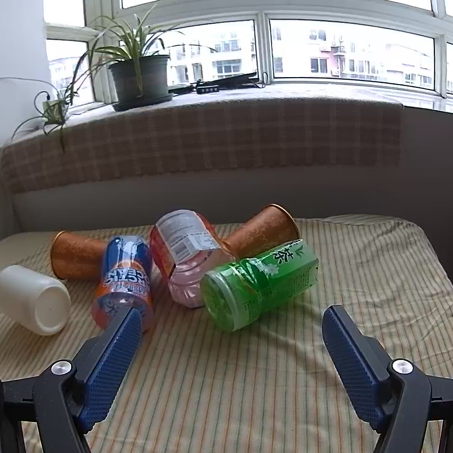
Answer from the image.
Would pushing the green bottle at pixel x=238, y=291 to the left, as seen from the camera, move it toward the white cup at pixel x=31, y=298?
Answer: Yes
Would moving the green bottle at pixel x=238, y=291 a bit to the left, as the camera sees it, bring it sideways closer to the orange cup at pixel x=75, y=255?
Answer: Yes
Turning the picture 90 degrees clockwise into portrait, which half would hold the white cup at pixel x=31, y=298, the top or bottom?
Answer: Top
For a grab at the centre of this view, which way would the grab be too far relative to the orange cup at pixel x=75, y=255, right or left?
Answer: Right
